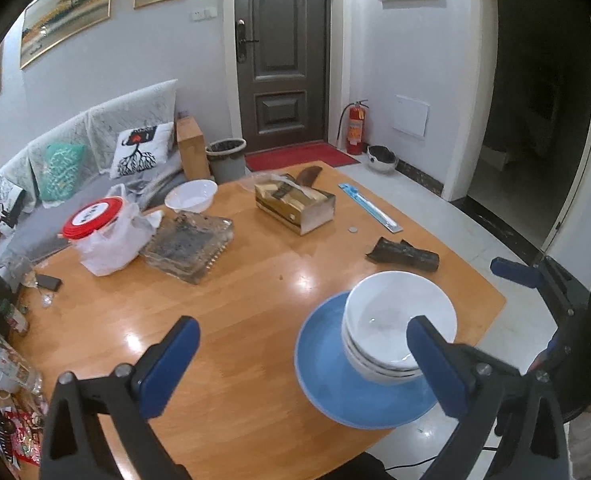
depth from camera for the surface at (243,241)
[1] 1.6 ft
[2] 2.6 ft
[1]

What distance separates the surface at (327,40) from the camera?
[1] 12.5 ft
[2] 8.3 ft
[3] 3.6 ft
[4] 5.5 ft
[4]

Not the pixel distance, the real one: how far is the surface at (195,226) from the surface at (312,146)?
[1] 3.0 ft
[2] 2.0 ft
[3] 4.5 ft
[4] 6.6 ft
[4]

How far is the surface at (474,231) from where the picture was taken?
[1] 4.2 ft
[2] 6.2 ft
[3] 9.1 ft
[1]

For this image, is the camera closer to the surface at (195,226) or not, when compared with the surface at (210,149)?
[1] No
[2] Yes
[2]

